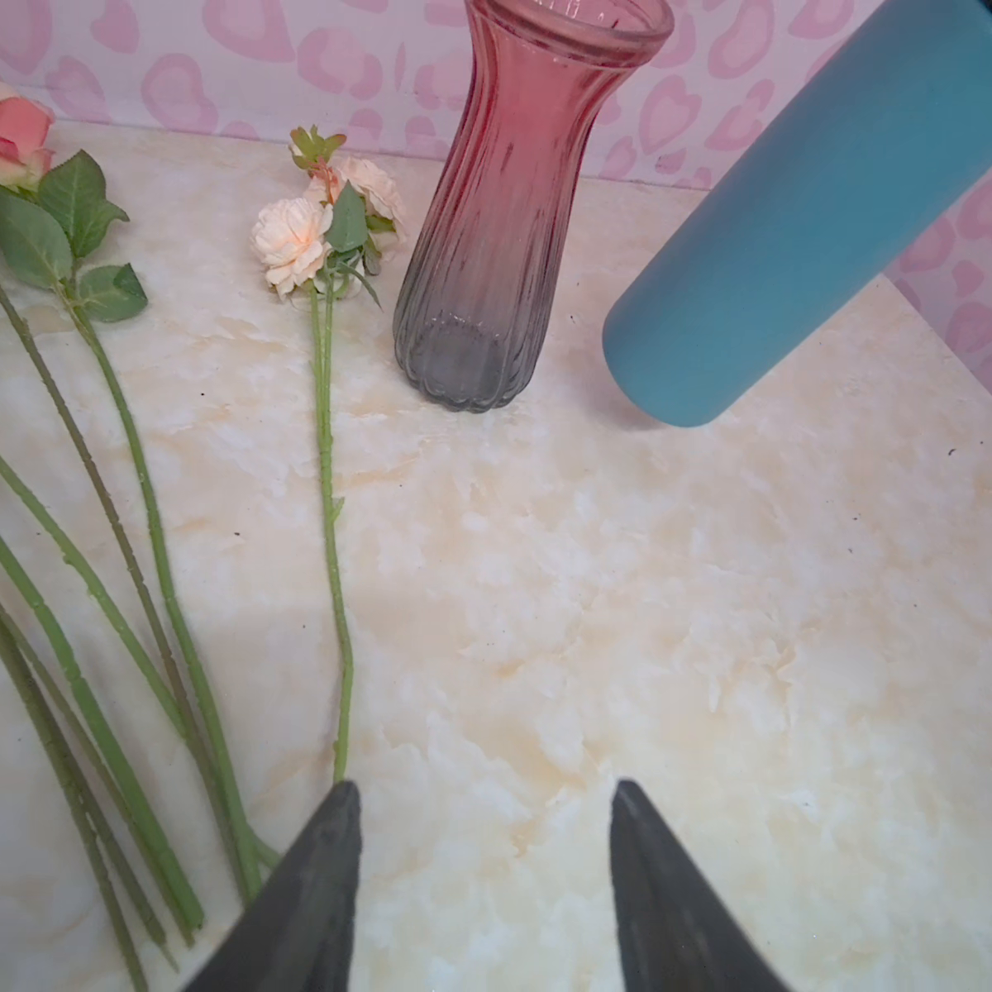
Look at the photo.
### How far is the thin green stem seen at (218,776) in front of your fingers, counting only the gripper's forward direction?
About 10.0 cm

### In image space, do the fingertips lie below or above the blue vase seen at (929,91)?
Below

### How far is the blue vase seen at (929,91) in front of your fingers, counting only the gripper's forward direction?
About 17.9 cm

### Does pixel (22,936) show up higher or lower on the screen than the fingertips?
Lower

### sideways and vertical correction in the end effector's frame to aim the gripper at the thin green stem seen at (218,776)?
Left: 10.9 cm, down: 11.7 cm

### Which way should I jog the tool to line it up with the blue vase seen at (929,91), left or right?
Right

